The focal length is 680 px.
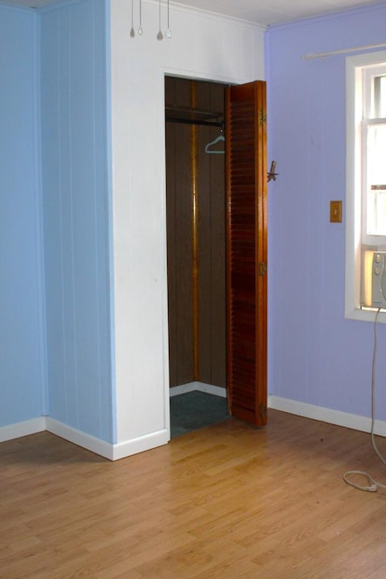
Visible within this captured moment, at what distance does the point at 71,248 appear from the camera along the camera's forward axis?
12.6 feet

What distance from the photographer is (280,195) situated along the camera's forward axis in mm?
4408

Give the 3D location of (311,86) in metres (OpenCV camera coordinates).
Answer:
(0.73, -1.26, 4.18)

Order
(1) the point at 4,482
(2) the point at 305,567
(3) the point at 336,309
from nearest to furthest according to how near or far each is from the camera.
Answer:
(2) the point at 305,567 < (1) the point at 4,482 < (3) the point at 336,309

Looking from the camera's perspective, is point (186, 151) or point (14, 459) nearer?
point (14, 459)

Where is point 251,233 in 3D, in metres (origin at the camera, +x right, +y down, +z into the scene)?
(0.35, -0.34, 4.09)

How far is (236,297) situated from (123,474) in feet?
4.28

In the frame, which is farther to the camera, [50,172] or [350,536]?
[50,172]

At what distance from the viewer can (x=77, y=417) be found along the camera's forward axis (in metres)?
3.93

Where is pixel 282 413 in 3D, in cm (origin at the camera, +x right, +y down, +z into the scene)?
(58, 81, 451)

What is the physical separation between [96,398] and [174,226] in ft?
4.83

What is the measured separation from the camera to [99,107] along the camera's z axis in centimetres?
352

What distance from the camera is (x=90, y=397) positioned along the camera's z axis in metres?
3.82

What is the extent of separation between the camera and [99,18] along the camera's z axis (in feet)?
11.3

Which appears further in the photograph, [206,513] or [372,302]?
[372,302]

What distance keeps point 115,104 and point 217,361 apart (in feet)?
6.94

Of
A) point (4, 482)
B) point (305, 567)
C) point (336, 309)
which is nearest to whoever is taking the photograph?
point (305, 567)

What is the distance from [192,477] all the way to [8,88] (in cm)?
236

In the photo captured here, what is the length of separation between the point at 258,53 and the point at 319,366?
2.04 m

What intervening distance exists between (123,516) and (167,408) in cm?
93

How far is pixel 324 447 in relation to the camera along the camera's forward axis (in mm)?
3878

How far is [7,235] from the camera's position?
3.90 meters

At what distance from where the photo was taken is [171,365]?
4889mm
